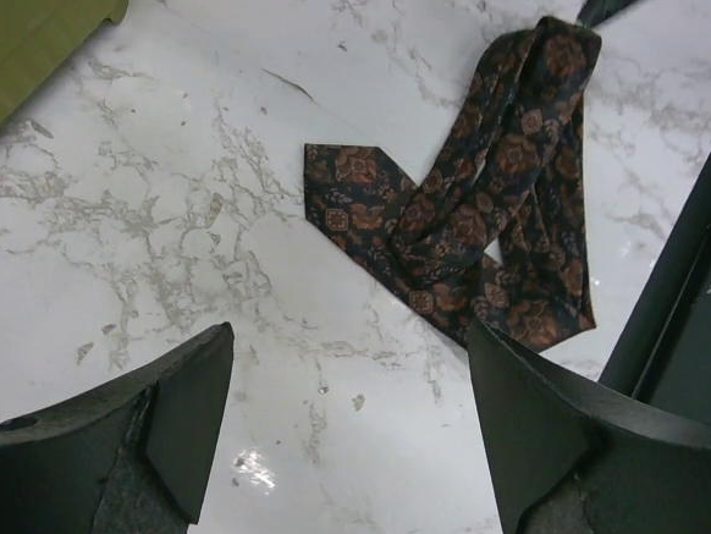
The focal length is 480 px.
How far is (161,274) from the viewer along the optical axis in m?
0.327

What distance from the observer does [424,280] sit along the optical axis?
334 mm

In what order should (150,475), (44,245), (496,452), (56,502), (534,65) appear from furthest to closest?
1. (534,65)
2. (44,245)
3. (496,452)
4. (150,475)
5. (56,502)

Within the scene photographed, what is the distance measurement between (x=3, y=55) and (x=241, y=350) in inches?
9.06

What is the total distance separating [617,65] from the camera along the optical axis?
0.409 m

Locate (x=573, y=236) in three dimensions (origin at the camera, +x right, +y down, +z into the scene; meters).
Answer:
(0.160, -0.022, 0.352)

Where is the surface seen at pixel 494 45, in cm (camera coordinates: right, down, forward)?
(10.7, -17.1, 37.2)

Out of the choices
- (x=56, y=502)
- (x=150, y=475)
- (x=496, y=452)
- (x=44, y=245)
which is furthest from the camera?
(x=44, y=245)

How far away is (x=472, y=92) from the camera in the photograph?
371mm

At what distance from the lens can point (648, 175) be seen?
389 mm

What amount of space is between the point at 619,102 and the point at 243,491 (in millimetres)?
419

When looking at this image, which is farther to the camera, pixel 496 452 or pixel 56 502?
pixel 496 452

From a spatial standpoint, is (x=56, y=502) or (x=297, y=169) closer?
(x=56, y=502)

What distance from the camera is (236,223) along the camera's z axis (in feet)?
1.119

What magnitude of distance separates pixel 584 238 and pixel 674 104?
16.4 cm

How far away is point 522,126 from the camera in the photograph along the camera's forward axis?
14.46 inches

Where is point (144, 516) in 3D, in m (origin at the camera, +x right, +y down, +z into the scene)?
(-0.038, 0.045, 0.086)

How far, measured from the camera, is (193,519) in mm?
114

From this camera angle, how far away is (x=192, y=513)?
11.1 centimetres

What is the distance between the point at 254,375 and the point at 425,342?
0.393ft

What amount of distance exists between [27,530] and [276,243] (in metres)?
0.287

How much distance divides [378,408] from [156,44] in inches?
12.46

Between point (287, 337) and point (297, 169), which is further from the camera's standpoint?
point (297, 169)
